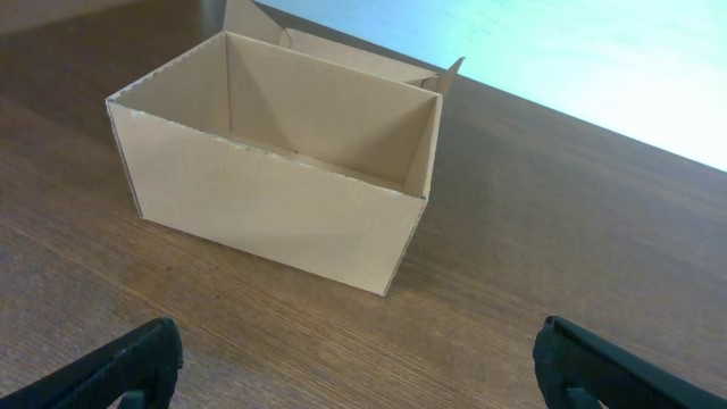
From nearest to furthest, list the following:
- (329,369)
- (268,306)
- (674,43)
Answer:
(329,369) → (268,306) → (674,43)

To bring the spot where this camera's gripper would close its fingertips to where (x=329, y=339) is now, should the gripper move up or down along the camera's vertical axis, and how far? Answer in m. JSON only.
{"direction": "down", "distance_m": 0.053}

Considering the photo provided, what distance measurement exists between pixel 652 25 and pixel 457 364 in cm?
49.6

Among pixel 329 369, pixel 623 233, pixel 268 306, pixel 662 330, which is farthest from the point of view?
pixel 623 233

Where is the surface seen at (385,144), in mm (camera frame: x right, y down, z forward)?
(19, -56, 339)

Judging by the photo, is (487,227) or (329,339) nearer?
(329,339)

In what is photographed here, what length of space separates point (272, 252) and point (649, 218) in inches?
16.12

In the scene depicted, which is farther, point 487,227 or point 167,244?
point 487,227

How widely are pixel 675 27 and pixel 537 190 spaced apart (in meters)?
0.285

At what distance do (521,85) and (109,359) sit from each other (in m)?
0.612

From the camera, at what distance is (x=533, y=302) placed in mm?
293

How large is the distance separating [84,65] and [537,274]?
51.9cm

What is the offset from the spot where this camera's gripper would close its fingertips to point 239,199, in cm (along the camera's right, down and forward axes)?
(-8.0, -3.8, 14.0)

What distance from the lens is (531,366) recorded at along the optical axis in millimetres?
253

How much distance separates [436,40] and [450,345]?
0.480 meters

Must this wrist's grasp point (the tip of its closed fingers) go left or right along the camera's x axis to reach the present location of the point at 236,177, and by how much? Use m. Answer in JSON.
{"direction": "left", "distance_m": 0.076}

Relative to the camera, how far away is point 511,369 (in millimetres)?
249

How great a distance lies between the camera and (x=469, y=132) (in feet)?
1.521

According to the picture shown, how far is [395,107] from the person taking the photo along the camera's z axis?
0.312 metres

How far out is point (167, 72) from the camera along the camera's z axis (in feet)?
0.811

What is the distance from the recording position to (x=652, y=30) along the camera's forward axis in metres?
0.462

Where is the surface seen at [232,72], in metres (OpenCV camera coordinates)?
(-0.119, -0.119, 0.328)

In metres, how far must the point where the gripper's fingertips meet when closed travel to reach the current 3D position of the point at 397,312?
0.175

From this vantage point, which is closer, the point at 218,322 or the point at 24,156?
the point at 218,322

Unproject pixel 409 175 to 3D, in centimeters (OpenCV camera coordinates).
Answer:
(4.1, -2.8, 34.2)

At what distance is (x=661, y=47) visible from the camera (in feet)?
1.537

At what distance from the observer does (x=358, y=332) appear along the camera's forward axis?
24.7 cm
